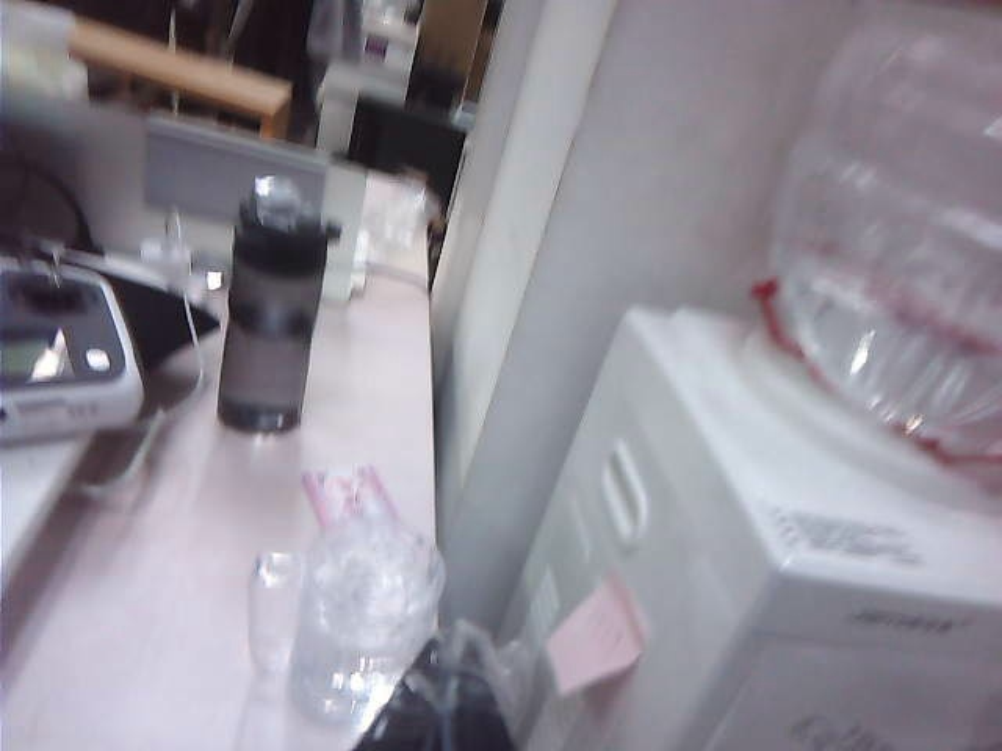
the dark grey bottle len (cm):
20.7
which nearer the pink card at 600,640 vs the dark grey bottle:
pink card
